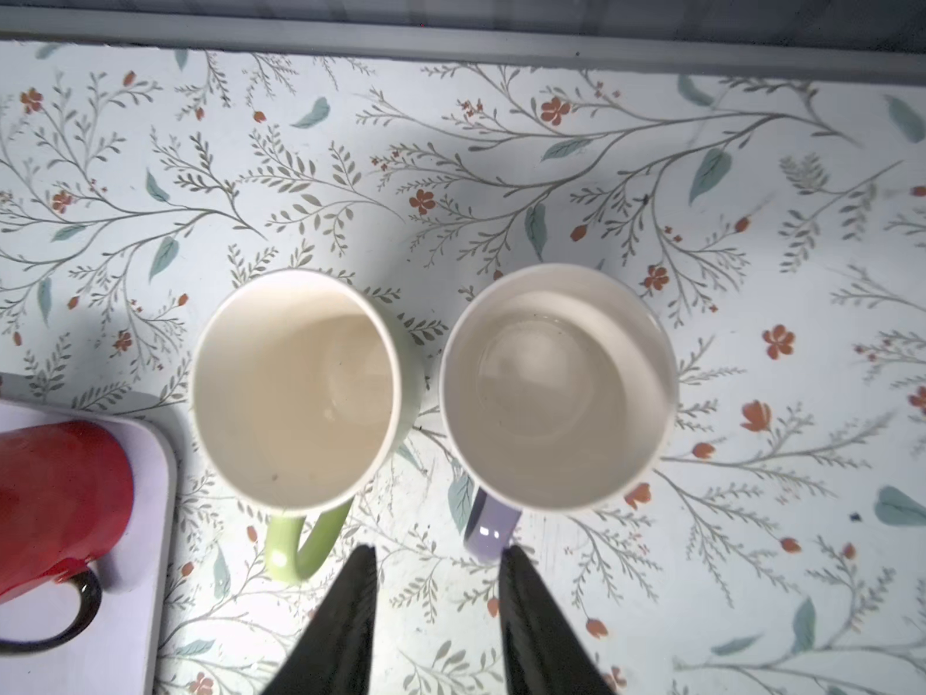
Question: From the jaws, how far left or right is the tray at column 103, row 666 (centimeters)? Positive means right.
Answer: -21.6

Question: Where is the tray vertically relative to where my hand is pointing, in the wrist camera image (centimeters)? Count up as positive.
Answer: -20.4

Question: Fingertips to the red mug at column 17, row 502, what's the distance (centimeters)?
Answer: 23.6

Question: In the direction the gripper is pointing, how far off is the tray (centimeters)?
Answer: 8.0

